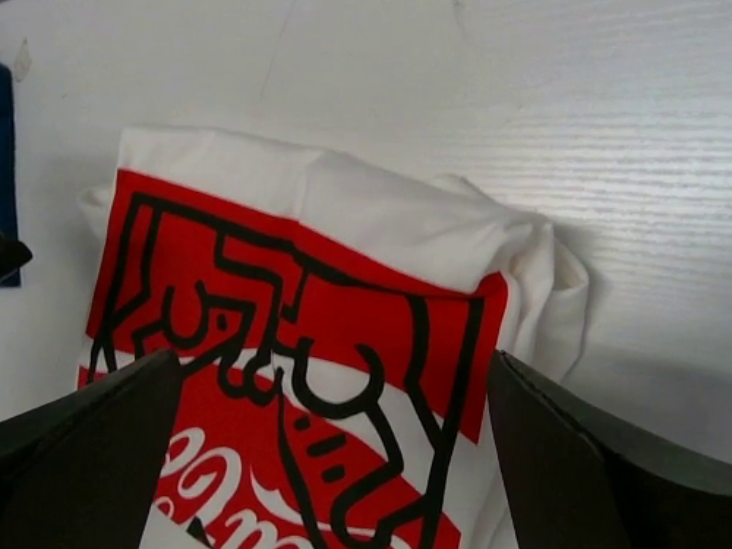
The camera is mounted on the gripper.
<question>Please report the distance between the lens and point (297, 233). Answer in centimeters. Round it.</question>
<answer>Roughly 27 centimeters</answer>
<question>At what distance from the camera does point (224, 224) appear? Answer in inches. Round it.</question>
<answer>Roughly 12 inches</answer>
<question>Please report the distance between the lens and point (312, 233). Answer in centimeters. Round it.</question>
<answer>Roughly 25 centimeters</answer>
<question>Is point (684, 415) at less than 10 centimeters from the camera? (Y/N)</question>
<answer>N</answer>
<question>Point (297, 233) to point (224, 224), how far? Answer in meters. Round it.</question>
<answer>Roughly 0.05 meters</answer>
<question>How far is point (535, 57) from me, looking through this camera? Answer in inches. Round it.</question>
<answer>Roughly 9 inches</answer>
